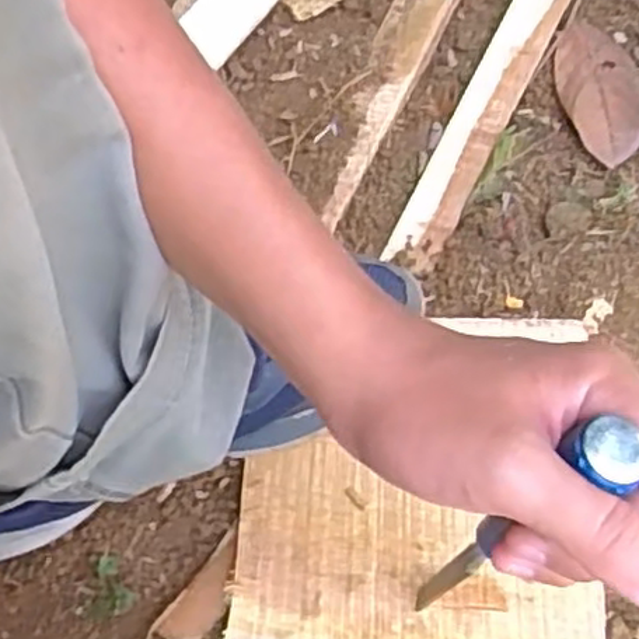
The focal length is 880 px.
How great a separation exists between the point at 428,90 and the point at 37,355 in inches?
17.64

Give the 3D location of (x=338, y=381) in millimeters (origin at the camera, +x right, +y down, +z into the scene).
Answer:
(6, 19, 272)

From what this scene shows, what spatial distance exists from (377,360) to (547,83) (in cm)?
40.1

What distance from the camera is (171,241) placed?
28.8 centimetres

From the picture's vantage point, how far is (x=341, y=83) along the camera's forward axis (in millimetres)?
611

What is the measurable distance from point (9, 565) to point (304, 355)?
285 mm

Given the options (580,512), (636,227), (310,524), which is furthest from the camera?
(636,227)

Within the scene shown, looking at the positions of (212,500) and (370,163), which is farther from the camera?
(370,163)

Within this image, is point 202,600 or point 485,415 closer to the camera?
point 485,415

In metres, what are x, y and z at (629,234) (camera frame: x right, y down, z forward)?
(0.200, -0.055, 0.554)

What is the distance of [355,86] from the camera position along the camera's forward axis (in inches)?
23.98

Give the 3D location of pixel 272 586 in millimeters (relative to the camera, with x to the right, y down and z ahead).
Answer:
(-24, 138, 466)

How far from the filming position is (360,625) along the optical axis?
1.481 feet

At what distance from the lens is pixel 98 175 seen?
27.3 cm

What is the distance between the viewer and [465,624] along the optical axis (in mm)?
443

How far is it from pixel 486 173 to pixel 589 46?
129 mm

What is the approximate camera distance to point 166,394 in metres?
0.34

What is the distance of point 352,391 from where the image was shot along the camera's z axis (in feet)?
0.89

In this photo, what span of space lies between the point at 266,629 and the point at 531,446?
258 mm

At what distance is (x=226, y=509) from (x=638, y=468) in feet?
0.98

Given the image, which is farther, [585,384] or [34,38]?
[585,384]

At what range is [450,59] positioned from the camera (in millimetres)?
626

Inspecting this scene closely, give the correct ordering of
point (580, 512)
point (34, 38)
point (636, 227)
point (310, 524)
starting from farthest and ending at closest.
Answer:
point (636, 227) → point (310, 524) → point (580, 512) → point (34, 38)
